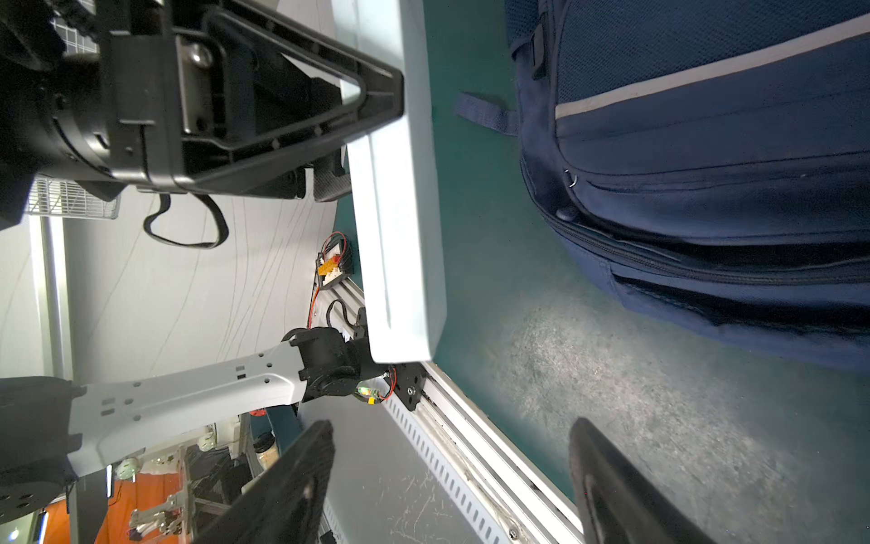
- Estimate how far the bag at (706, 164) sits to the left or right of the gripper tips. Give it in inches. Answer in JSON. Count left as positive.
- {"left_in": -6.0}
- Estimate how far the box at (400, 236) sits to the left or right of the gripper tips. Give it in inches. Answer in JSON. Count left as positive.
- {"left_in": 0.8}
- The bag: still ahead of the fingertips after they advance 2 inches in the direction they face? Answer in JSON.
- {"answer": true}
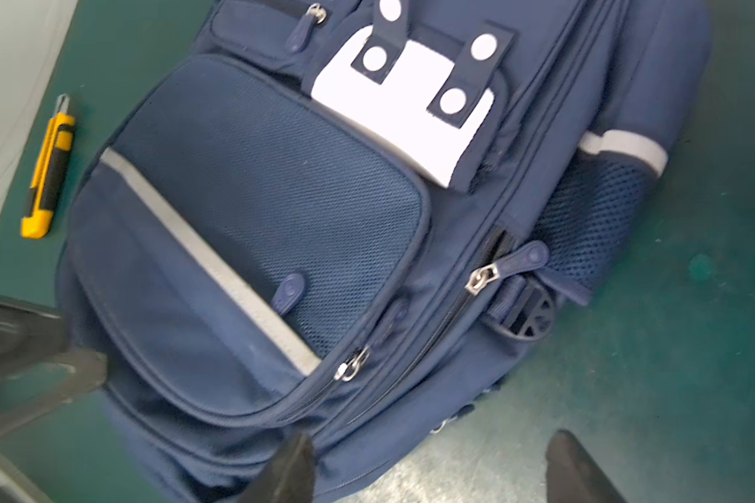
- Estimate how far the bag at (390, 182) sits to the left or right of the gripper tips. Give it in inches. Answer in JSON. Positive means left.
- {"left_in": 0.6}
- The bag: still ahead of the fingertips after they advance 8 inches in the direction they face? Answer in JSON.
- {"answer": false}
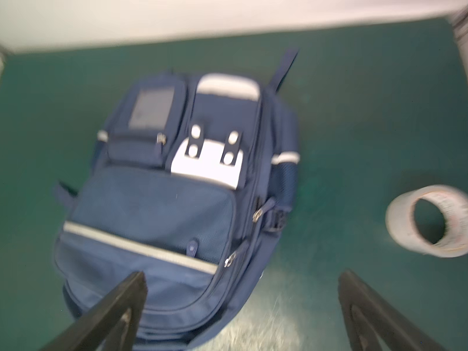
- Estimate how far the bag at (164, 197) sits to the left or right of the gripper tips. Give it in inches. Answer in JSON. Count left as positive.
- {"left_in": 4.4}
- The bag at (164, 197): still ahead of the fingertips after they advance 4 inches in the direction they face? Answer in JSON.
- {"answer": true}
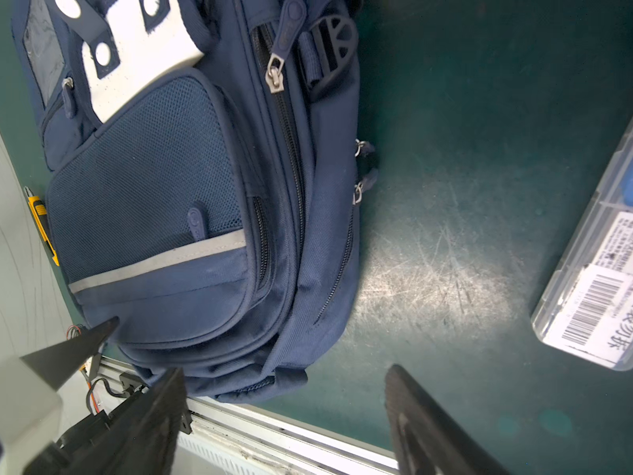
- Estimate how far the barcode label at (598, 272) sits to the left or right of the gripper tips. Give it in inches. Answer in JSON. Positive means left.
- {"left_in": -6.5}
- The zips at (276, 73): still ahead of the fingertips after they advance 6.2 inches in the direction they face? Answer in JSON.
- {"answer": false}
